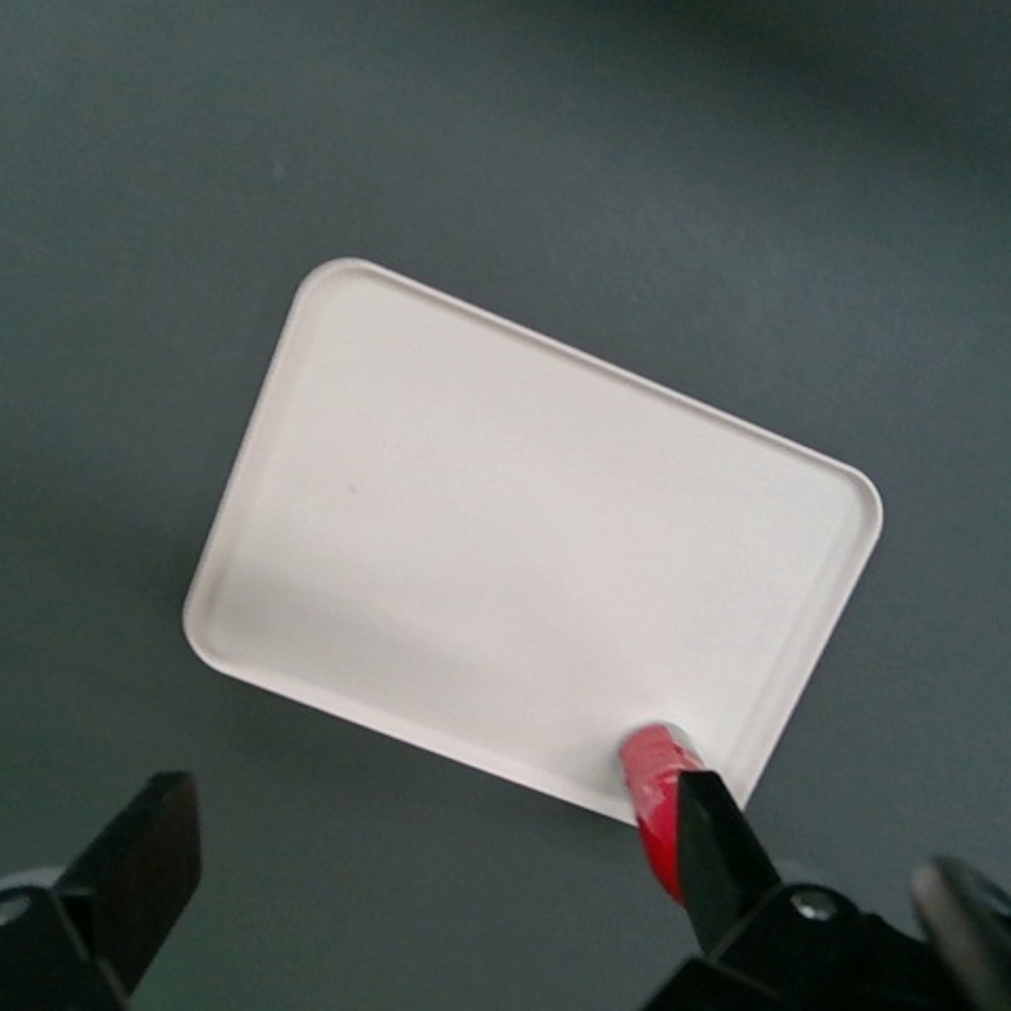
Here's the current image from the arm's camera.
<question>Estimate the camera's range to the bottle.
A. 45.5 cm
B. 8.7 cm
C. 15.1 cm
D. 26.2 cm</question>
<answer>A</answer>
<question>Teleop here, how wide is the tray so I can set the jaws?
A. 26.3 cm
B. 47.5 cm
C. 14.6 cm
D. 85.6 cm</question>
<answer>A</answer>
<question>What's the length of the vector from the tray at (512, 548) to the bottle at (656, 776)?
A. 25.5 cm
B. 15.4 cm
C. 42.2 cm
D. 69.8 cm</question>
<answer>B</answer>
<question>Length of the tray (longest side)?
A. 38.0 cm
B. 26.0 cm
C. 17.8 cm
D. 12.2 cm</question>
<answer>A</answer>
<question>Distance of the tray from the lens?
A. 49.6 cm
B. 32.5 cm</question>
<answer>A</answer>
